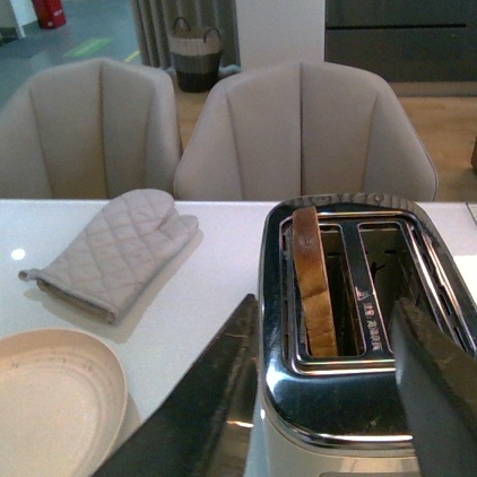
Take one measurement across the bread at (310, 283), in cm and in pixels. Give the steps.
Real size ~ 2.0 cm
Edges: (298, 285), (327, 281)
Apparent size = sqrt((327 - 298)**2 + (285 - 281)**2) = 29 px
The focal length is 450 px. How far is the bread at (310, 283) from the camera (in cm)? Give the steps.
Depth = focal length * real size / apparent size = 450 * 2.0 / 29 = 31.0 cm
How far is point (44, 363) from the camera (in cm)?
48.8
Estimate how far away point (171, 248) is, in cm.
63.8
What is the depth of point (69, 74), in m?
0.96
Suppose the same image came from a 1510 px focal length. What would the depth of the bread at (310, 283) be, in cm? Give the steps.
Depth = focal length * real size / apparent size = 1510 * 2.0 / 29 = 104.1 cm
